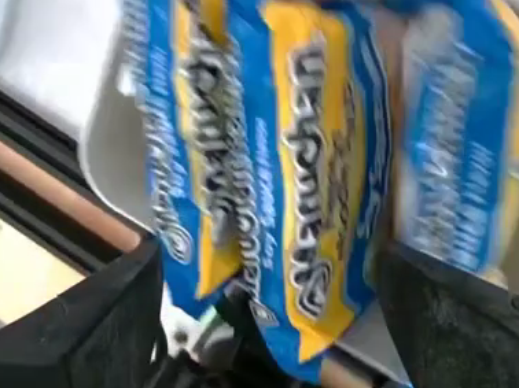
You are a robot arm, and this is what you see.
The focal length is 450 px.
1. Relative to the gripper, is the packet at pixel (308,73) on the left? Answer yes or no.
No.
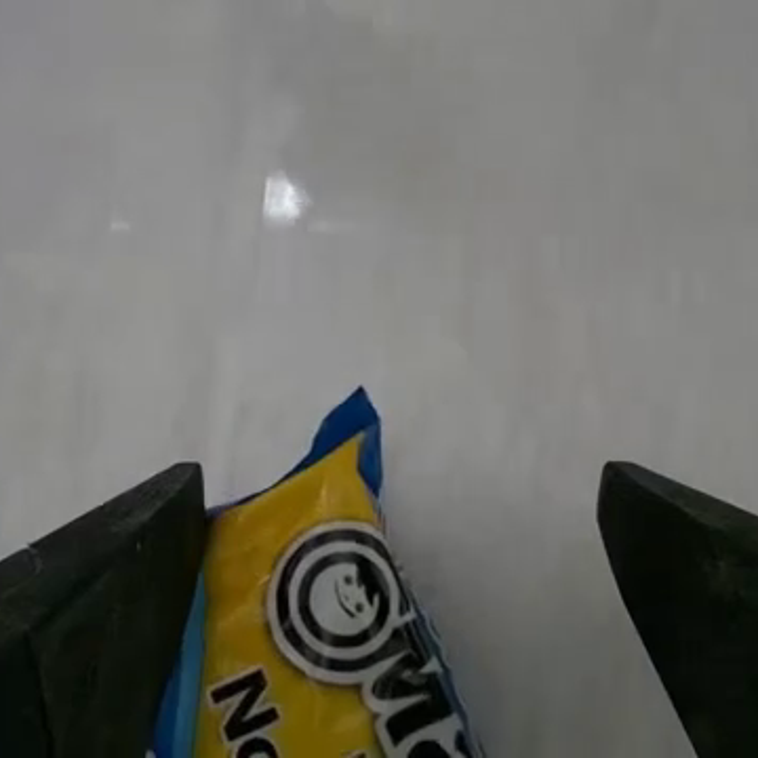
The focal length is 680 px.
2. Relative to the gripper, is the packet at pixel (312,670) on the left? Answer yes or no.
Yes.
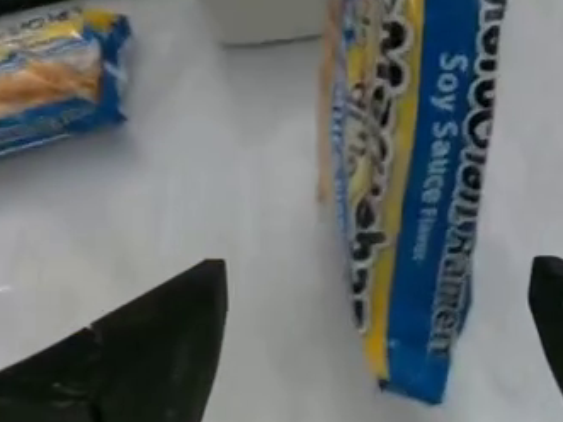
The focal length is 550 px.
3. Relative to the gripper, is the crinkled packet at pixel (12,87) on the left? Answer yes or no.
Yes.
